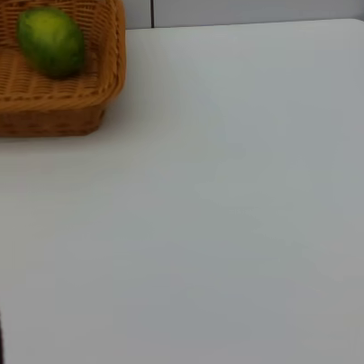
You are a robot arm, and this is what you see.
How far away from the fingertips is the light tan basket seen at (0, 97)?
40.2 cm.

